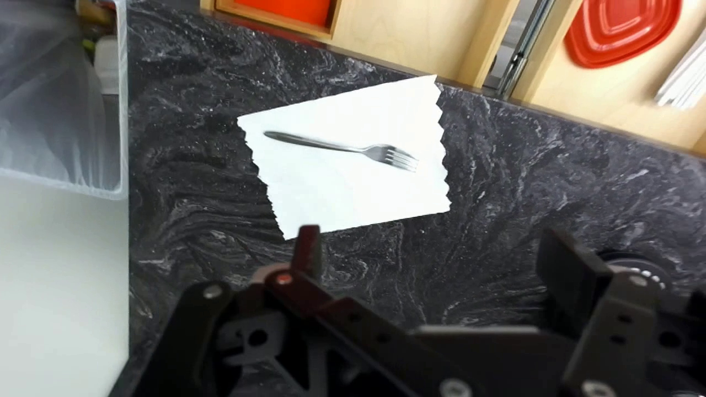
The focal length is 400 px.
[request] Which is the closer of the two, the lined bin located at x=61, y=110 or the dark marbled counter located at x=194, y=221?
[a] the dark marbled counter [b] the lined bin
[reply] a
[request] Compute the depth of the grey metal fork located at x=331, y=146 in camera coordinates.
[a] 52.1cm [b] 194.1cm [c] 80.8cm [d] 125.2cm
[reply] a
[request] Find the distance between the point at x=63, y=239 and the grey metal fork located at x=331, y=146.
[a] 134.8cm [b] 393.8cm [c] 230.4cm [d] 78.9cm
[reply] d
